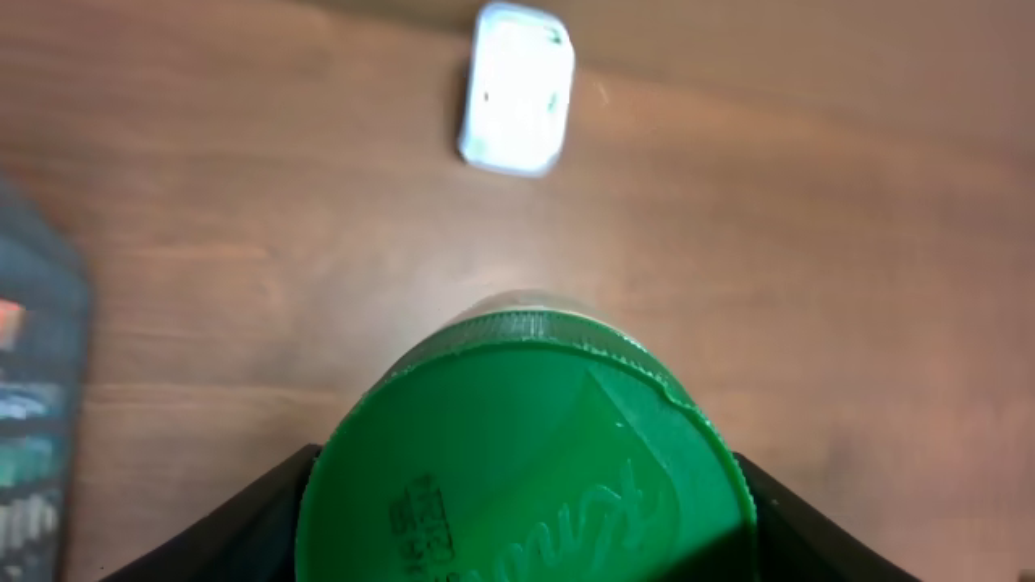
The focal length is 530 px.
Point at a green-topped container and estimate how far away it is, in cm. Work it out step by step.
Location: (526, 463)
Edge pixels: (333, 436), (717, 436)
Size in pixels = 717 − 333 = 384 px
True size ≈ 5.3 cm
Distance from the camera = focal length × true size ÷ size in pixels = 530 × 5.3 ÷ 384 = 7.3 cm
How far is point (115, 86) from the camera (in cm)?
45.2
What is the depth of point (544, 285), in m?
0.528
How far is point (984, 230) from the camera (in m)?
0.739
